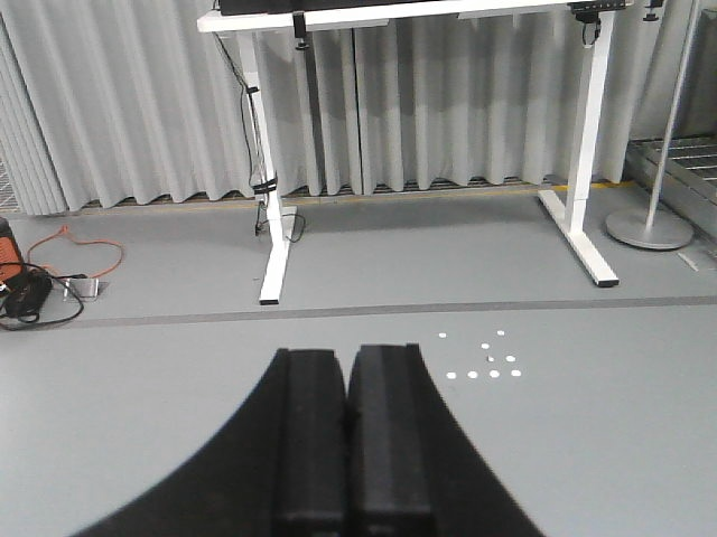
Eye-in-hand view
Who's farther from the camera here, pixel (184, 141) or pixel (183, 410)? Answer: Pixel (184, 141).
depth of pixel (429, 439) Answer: Around 0.10 m.
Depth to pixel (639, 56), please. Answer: Around 2.03 m.
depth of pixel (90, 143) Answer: Around 2.29 m.
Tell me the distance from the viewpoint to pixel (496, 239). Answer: Around 1.97 m.
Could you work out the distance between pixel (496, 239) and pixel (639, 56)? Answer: Around 0.86 m.
